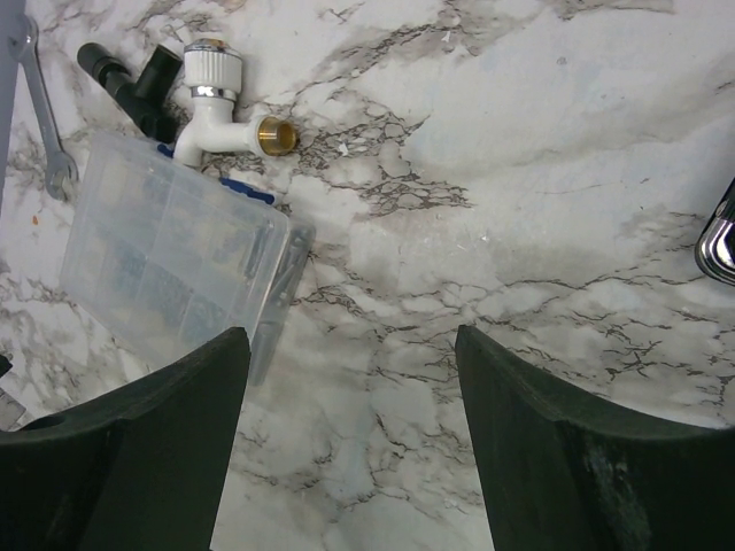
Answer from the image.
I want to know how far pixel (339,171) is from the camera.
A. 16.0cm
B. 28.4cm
B
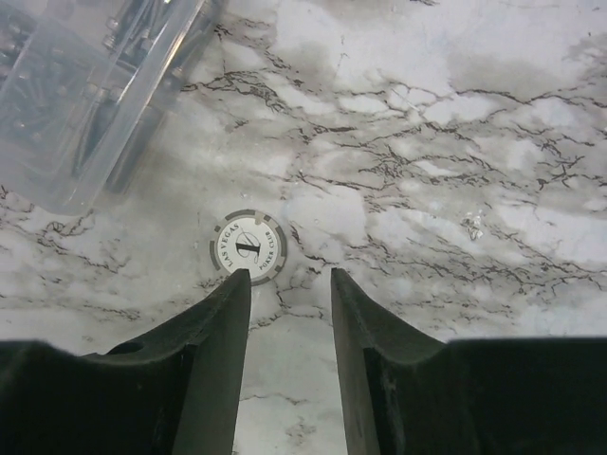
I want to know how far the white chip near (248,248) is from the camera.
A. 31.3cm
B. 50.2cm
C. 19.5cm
C
